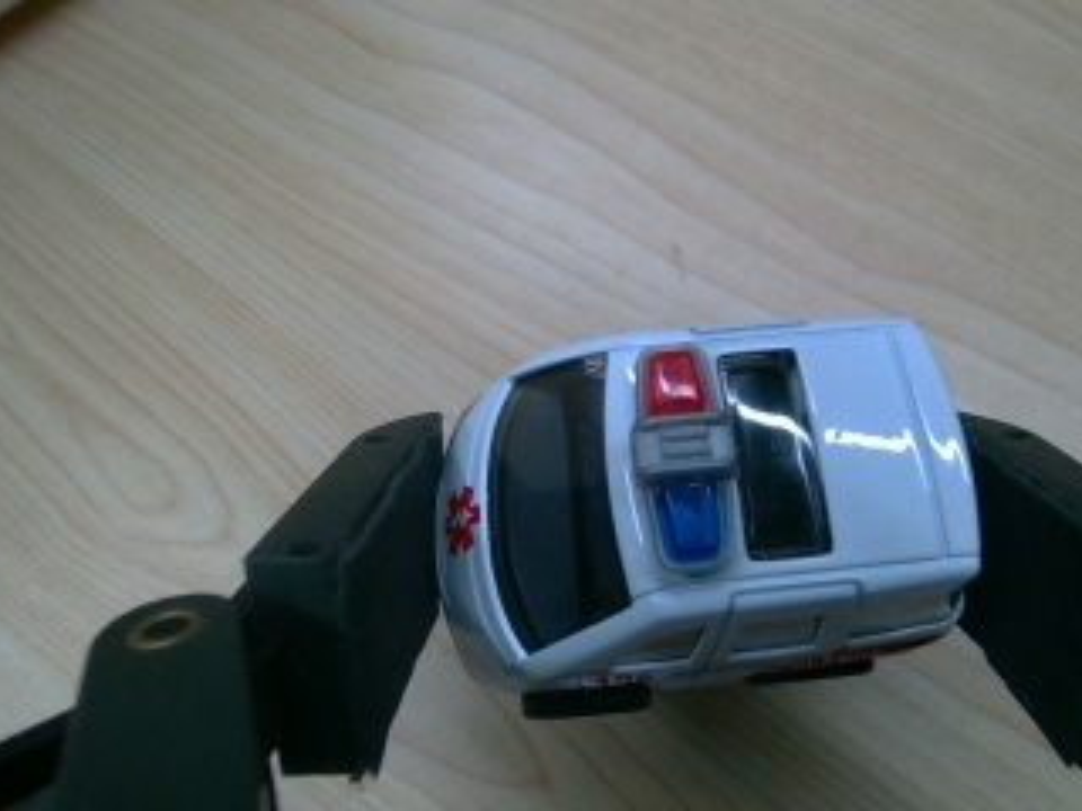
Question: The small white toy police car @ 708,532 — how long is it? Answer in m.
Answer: 0.060

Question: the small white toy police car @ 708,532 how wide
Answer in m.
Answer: 0.040

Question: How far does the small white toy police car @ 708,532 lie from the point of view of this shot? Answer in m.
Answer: 0.072

